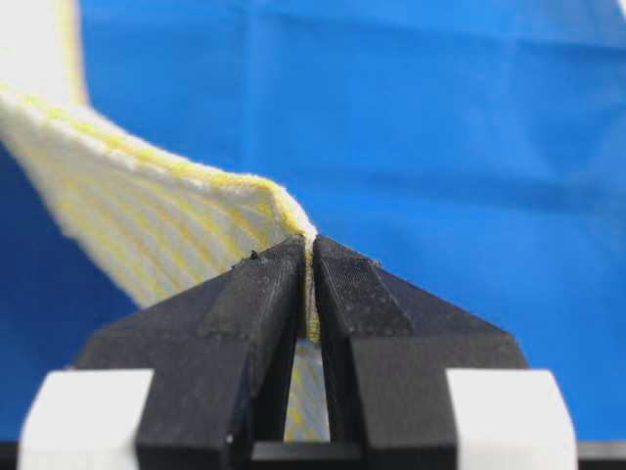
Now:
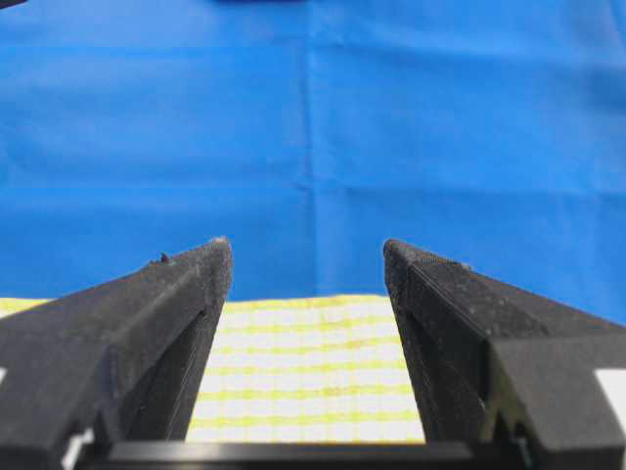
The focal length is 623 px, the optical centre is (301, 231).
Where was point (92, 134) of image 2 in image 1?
out of view
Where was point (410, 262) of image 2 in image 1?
on the gripper
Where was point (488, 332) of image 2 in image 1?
on the gripper
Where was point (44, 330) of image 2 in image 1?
on the gripper
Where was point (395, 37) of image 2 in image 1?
out of view
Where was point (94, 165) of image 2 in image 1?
out of view
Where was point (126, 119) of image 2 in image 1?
out of view
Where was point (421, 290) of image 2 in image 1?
on the gripper
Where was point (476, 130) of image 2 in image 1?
out of view
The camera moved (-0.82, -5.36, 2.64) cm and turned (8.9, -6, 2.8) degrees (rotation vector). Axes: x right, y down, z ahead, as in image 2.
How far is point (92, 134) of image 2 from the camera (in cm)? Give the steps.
Match in image 1: out of view, so can't triangulate
Depth by eye ≈ 40.7 cm
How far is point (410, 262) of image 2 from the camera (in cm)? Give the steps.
Match in image 1: it moves with the camera, so can't triangulate
Depth by eye ≈ 14.1 cm
